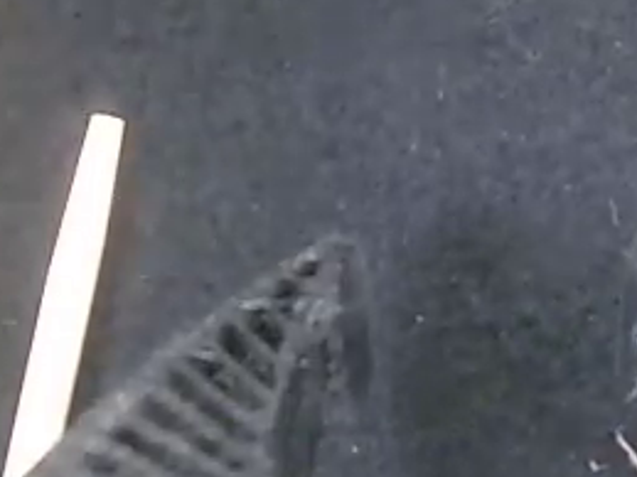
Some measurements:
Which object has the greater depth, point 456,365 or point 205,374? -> Point 456,365
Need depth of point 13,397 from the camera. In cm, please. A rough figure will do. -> 15 centimeters
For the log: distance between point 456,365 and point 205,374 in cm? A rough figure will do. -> 5 centimeters
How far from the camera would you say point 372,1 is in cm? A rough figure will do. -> 15 centimeters
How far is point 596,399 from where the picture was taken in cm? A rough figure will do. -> 14 centimeters
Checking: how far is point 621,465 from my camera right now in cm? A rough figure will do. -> 14 centimeters
